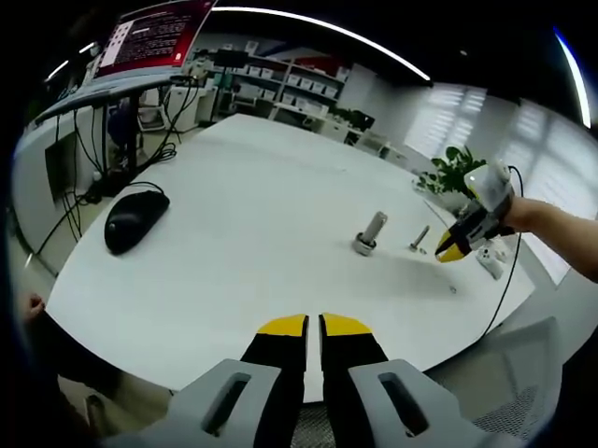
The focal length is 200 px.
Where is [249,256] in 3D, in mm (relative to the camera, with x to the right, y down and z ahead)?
(-67, 34, 216)

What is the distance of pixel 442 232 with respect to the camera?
1.693 ft

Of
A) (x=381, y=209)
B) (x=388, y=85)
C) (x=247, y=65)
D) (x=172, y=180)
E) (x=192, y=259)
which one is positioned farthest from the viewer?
(x=388, y=85)

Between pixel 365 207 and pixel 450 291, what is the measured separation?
0.260 meters

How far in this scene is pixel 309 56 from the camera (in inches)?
134.79

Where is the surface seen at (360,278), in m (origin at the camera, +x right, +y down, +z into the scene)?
(0.068, 0.068, 0.245)

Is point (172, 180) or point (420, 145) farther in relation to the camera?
point (420, 145)

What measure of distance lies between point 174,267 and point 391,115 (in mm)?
4909

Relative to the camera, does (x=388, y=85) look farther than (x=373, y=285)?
Yes

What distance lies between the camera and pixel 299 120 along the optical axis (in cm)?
382.0

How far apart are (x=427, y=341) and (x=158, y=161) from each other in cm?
54.8

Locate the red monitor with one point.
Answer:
(149, 33)

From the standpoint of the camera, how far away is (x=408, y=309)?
0.738ft

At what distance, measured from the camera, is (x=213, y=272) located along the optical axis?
182mm

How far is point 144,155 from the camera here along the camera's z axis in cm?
152.7

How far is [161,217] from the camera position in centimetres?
20.7

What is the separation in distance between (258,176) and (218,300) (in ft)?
0.901

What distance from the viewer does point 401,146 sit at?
3294mm
